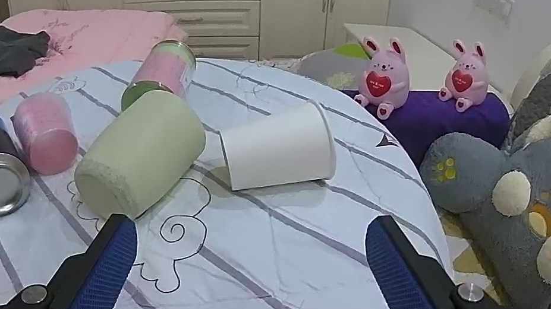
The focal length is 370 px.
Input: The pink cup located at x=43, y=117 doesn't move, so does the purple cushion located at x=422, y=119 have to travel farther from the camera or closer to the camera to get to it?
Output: closer
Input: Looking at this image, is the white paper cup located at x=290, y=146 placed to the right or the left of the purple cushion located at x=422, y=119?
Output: left
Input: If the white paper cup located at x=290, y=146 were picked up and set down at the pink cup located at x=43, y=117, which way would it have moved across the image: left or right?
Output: left
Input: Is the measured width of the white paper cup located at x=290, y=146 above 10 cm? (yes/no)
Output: no
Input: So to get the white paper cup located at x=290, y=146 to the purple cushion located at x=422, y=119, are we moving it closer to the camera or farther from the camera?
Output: farther
